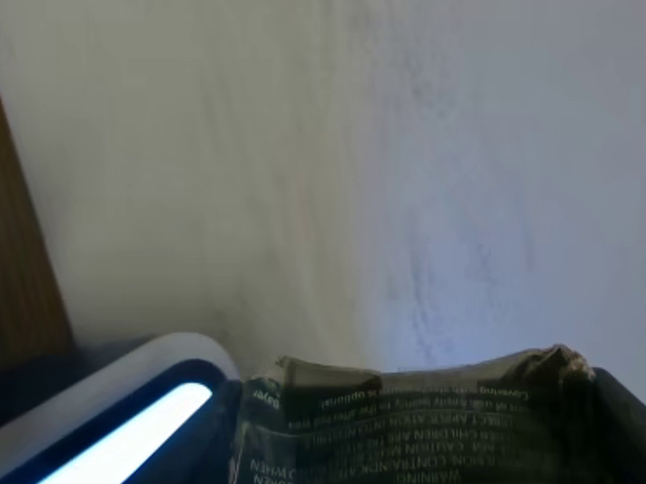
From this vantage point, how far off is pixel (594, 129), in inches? 6.7
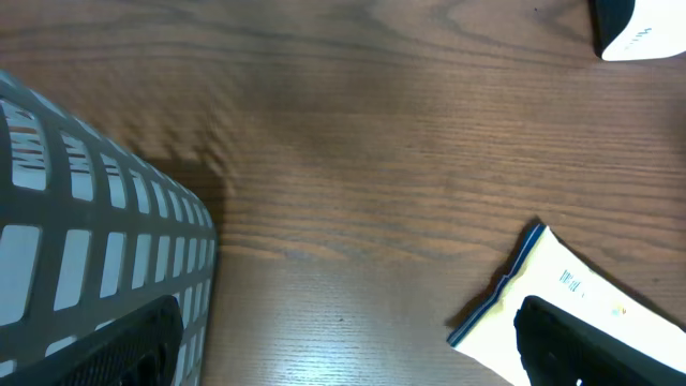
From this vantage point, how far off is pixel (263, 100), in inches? 13.7
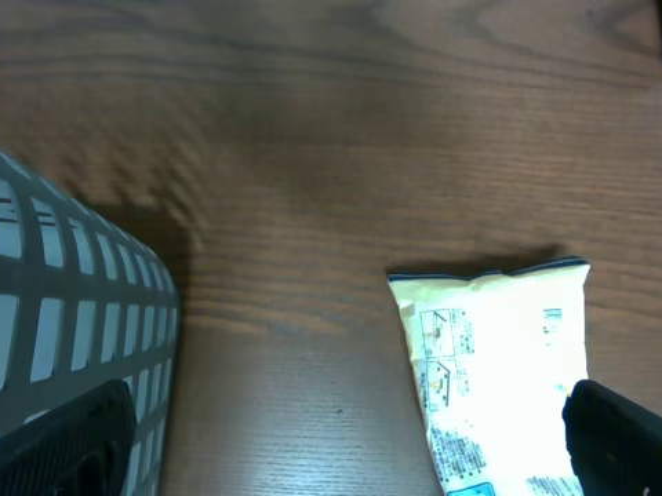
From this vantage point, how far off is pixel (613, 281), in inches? 12.8
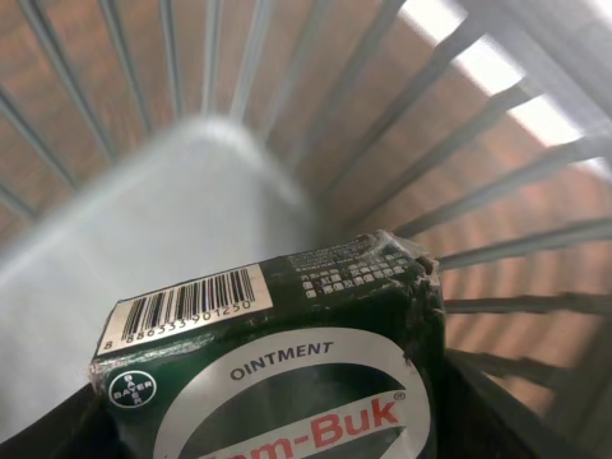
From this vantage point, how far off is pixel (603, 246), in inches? 7.2
